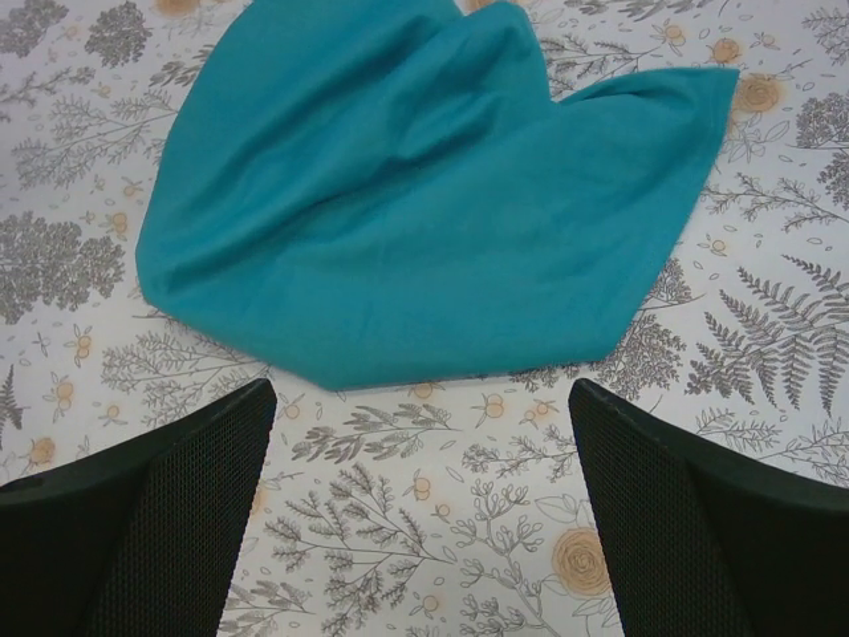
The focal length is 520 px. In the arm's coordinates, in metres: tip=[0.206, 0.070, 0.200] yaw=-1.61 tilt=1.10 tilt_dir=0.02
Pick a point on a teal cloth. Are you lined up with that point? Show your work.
Teal cloth: pixel (381, 209)
Going straight down, the gripper lands at: (461, 420)
Error right in the image ≈ -0.053 m
Error up in the image ≈ 0.145 m
Image right, in the arm's axes = (cos(yaw), sin(yaw)) = (cos(-1.61), sin(-1.61)) = (-0.039, -0.999)
Image up, in the arm's axes = (-sin(yaw), cos(yaw)) = (0.999, -0.039)
Move = error right * image right + error up * image up = -0.053 * (-0.039, -0.999) + 0.145 * (0.999, -0.039) = (0.147, 0.047) m
Goal = tip + move = (0.206, 0.070) + (0.147, 0.047) = (0.353, 0.117) m
Distance to move = sqrt(0.147^2 + 0.047^2) = 0.154 m
Lined up (within 0.02 m)? 0.154 >= 0.02, so no
